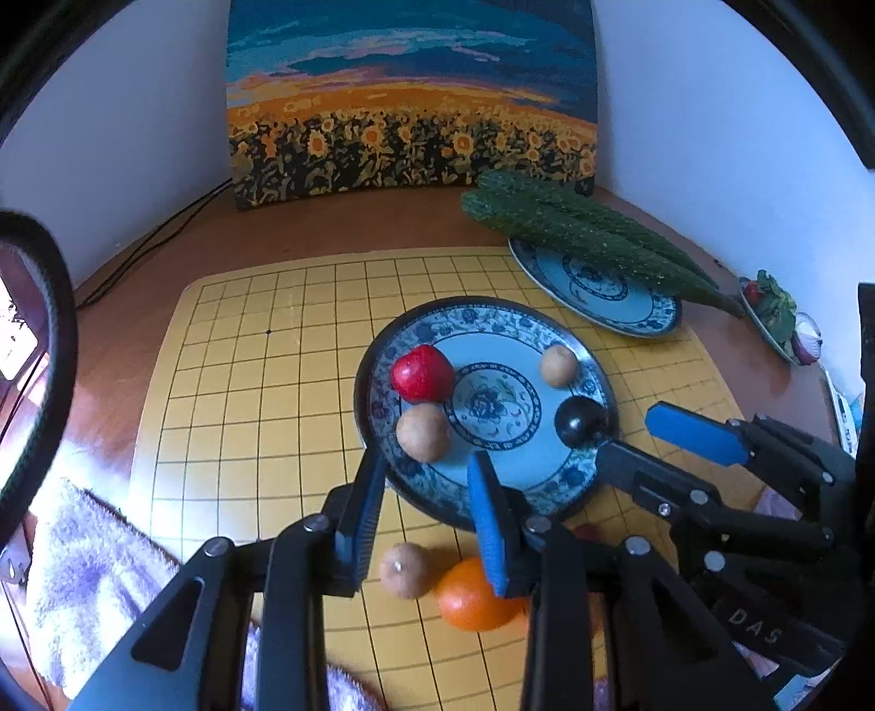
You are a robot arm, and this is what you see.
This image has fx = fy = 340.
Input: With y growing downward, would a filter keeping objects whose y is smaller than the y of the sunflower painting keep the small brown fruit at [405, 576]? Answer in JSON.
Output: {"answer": "no"}
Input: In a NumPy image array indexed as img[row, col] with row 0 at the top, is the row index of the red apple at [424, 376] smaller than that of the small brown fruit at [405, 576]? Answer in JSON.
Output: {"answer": "yes"}
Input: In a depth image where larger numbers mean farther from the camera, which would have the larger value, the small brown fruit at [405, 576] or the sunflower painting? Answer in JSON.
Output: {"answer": "the sunflower painting"}
